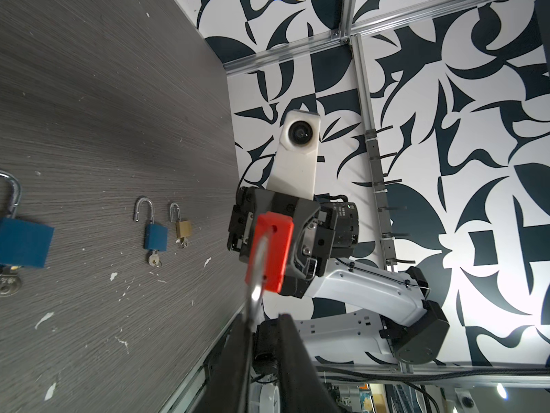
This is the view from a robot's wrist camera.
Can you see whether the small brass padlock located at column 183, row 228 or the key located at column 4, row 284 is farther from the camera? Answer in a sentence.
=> The small brass padlock is more distant.
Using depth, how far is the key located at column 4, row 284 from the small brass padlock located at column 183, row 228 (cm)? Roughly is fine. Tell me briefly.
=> Roughly 25 cm in a straight line.
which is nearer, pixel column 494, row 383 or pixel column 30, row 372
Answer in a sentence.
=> I'd say pixel column 30, row 372.
